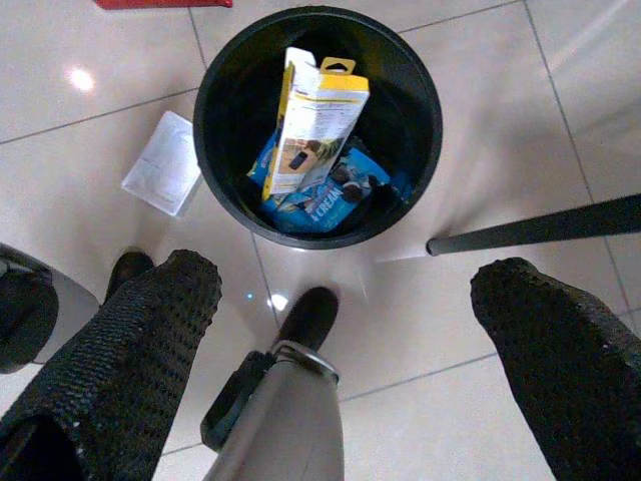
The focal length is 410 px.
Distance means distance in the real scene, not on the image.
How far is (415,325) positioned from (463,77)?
40.7 cm

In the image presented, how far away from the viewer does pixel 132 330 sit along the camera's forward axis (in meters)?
0.066

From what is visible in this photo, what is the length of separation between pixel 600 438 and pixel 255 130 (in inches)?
20.65

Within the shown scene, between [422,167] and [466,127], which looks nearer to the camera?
[422,167]

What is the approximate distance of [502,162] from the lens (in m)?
0.643

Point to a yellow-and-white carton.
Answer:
(313, 120)

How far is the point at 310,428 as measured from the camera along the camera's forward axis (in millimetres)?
222

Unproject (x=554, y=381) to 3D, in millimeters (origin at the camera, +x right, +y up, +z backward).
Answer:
(44, -27, -73)

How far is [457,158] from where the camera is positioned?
25.15 inches

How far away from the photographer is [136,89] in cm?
63.1

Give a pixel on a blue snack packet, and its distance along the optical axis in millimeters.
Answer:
(335, 198), 569 millimeters

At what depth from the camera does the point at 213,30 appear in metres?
0.640

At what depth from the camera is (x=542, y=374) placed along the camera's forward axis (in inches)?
3.01

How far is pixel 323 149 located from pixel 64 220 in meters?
0.418

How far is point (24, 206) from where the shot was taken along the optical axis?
61.9cm

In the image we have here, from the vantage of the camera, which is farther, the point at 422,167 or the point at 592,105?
the point at 592,105

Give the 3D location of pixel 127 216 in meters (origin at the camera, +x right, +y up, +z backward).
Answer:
(-0.295, 0.030, -0.625)

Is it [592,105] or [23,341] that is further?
[592,105]

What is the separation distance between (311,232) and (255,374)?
287 mm
